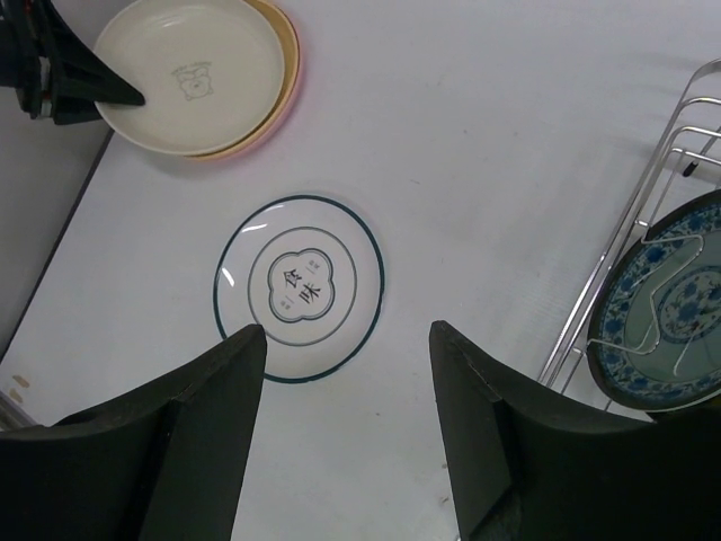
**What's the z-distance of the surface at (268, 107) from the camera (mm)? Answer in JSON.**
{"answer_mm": 460}

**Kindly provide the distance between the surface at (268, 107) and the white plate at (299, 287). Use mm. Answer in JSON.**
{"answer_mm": 191}

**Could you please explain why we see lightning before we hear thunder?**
Light travels much faster through air than sound does.

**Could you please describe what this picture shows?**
A robot's black gripper is above a white table with several plates, one of them in a metal wire rack, while another black gripper holds a plate at the upper left.

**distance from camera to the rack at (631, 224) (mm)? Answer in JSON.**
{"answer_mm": 352}

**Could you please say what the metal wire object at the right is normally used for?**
Holding or drying dishes

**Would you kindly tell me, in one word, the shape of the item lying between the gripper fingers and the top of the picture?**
Round

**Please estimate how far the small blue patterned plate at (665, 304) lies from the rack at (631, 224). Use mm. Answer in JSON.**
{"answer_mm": 81}

